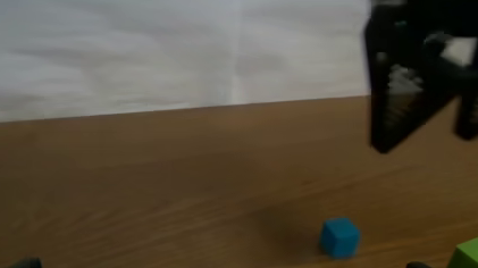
The true width of the blue cube located at 341,233 is 4 centimetres.
